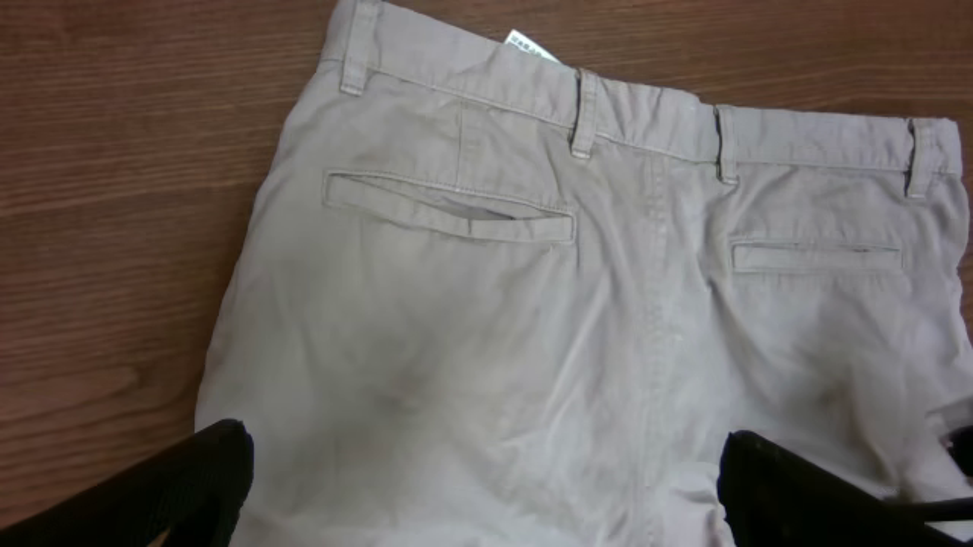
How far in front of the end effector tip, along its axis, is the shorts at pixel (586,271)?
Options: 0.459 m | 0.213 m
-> 0.213 m
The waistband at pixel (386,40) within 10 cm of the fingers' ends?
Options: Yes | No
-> No
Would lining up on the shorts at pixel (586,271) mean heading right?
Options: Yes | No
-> Yes
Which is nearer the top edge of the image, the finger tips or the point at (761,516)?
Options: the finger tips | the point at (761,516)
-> the finger tips
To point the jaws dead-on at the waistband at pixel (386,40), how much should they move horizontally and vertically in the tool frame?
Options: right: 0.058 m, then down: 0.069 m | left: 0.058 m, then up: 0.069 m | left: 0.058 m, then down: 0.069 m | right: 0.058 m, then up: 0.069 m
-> left: 0.058 m, then up: 0.069 m
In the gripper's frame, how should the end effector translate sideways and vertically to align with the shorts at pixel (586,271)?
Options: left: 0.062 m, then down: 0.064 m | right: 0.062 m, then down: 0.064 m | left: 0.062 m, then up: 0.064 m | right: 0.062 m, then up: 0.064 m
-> right: 0.062 m, then down: 0.064 m
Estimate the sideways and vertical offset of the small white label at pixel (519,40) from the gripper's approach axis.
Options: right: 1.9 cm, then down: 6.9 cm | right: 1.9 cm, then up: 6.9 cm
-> right: 1.9 cm, then up: 6.9 cm
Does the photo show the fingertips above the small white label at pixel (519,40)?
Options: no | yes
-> no
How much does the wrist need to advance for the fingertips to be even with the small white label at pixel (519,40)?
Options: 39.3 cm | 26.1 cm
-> 26.1 cm
